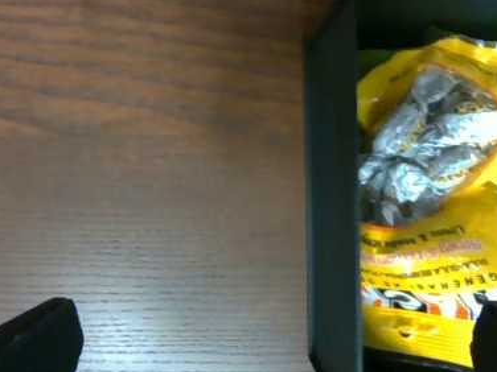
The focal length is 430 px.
Swiping the yellow packet seen at (444, 264) toward the gripper: right or left, from the camera's view?

left

If the centre marker had to be moved to sit on the yellow packet seen at (444, 264), should the marker go left or right?

right

